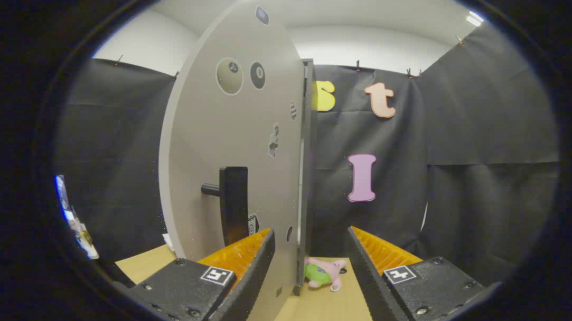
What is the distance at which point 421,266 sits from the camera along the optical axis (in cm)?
5.7

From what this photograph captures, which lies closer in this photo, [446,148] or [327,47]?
[446,148]

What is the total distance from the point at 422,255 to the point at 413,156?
708mm

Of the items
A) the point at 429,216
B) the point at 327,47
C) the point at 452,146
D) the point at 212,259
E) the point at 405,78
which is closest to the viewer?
the point at 212,259

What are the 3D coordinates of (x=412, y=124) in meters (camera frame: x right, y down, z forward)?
(0.720, -0.257, 0.789)

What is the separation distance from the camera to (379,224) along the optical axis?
803 mm

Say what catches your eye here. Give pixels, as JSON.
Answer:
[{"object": "shoe cabinet door", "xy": [231, 146]}, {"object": "dark door handle", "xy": [232, 203]}, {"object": "wooden floor", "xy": [326, 310]}]

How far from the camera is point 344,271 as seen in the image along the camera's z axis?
583mm

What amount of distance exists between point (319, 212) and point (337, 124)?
22.14 inches

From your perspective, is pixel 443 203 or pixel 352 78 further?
pixel 352 78

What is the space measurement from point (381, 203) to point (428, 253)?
1.627 feet

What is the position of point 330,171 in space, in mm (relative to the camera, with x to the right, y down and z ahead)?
(235, 66, 884)

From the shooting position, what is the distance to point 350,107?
34.45 inches

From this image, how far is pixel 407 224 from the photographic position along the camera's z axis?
2.481 ft

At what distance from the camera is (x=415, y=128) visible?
0.781 m

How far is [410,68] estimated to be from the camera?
0.815 meters

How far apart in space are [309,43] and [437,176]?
1537 mm

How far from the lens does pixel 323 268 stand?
50.6 cm
